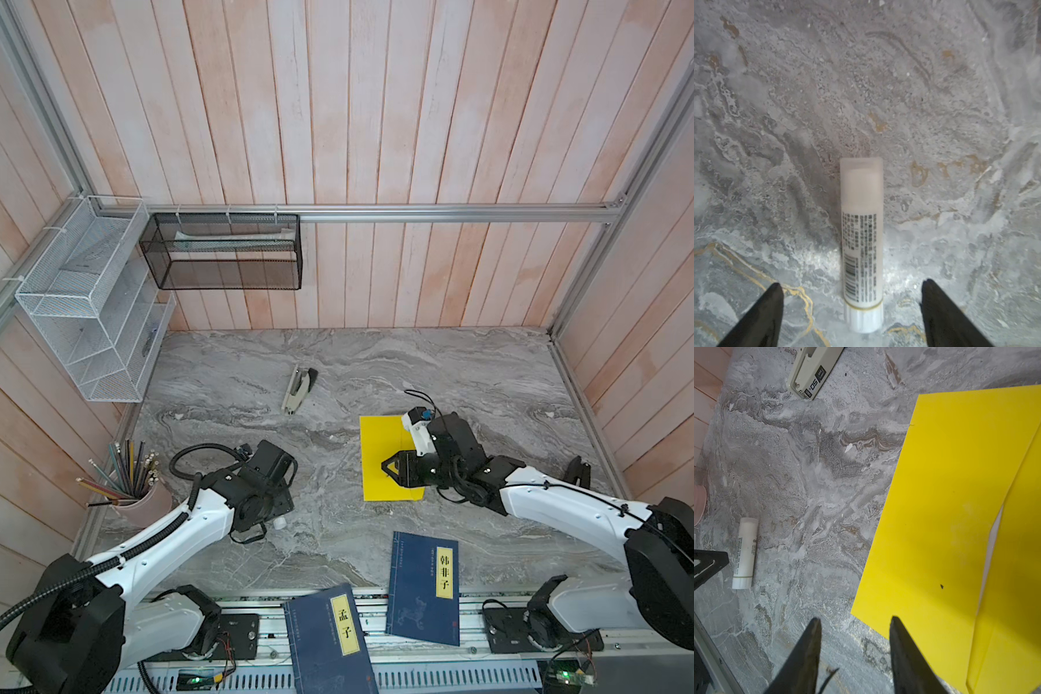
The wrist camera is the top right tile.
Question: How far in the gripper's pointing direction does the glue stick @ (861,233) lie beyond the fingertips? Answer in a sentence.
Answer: The approach depth from the fingertips to the glue stick @ (861,233) is about 2.5 cm.

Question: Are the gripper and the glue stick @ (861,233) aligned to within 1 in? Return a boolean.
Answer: true

